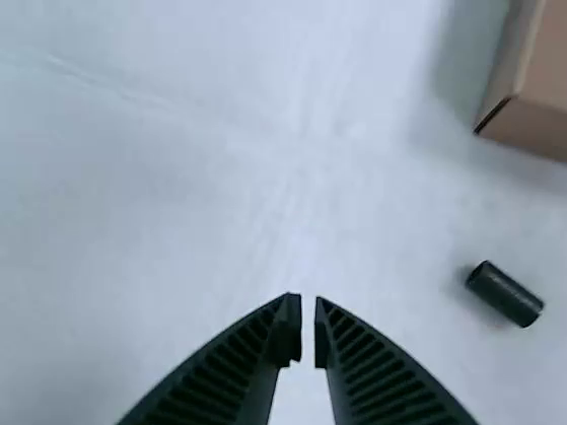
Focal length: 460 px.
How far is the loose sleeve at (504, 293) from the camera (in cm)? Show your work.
Real span ≈ 1.7 cm
Edges: (494, 308), (514, 281)
Span in the image = √((514 − 494)² + (308 − 281)²) = 34 px
Depth = focal length × real span / span in the image = 460 × 1.7 / 34 = 23.0 cm
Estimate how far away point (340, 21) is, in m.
0.27
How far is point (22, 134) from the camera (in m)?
0.25
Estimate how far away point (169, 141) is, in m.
0.25
